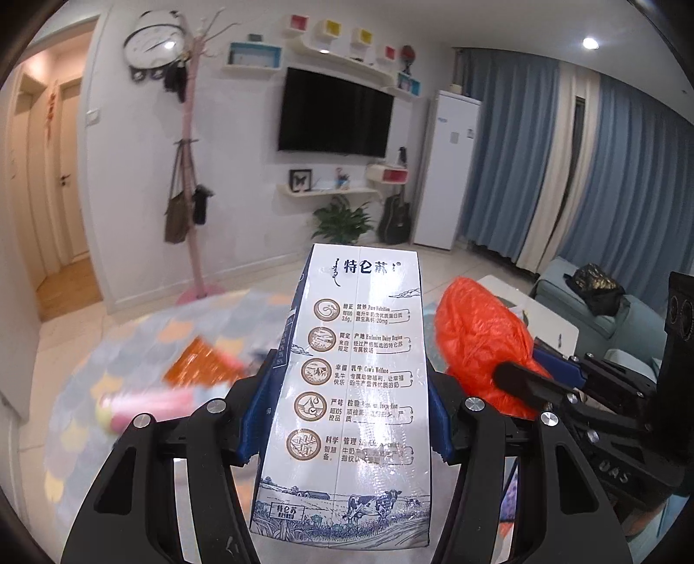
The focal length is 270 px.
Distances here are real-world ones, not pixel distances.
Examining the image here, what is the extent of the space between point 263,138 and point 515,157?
2409mm

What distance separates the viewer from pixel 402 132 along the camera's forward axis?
231.4cm

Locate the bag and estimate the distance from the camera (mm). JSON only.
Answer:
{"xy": [476, 334], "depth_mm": 129}

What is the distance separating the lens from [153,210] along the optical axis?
127.5 cm

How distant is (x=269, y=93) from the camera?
1384mm

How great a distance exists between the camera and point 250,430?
0.233ft

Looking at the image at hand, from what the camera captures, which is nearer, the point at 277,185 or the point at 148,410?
the point at 148,410

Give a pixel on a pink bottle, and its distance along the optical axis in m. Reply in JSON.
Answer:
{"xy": [143, 408], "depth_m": 0.190}

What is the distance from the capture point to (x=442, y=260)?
8.606 feet

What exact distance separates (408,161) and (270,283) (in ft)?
6.215

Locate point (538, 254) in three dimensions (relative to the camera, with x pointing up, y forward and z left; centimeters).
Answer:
(34.7, 225.0, -197.6)

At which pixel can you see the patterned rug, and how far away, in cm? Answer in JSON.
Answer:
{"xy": [129, 346], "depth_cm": 29.4}

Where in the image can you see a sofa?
[582, 312]

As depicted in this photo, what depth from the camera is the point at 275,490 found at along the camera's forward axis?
0.065m

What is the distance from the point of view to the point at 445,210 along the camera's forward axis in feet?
8.499

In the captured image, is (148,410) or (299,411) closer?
(299,411)

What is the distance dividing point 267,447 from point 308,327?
5.0 centimetres

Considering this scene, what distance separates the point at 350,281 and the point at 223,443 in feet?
0.271

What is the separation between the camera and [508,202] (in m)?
2.359

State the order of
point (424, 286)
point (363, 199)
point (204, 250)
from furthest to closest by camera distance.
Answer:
point (363, 199) > point (424, 286) > point (204, 250)

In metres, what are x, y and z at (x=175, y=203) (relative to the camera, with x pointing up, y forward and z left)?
(0.429, 1.113, 0.887)

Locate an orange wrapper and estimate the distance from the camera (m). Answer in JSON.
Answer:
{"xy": [203, 364], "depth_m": 0.270}
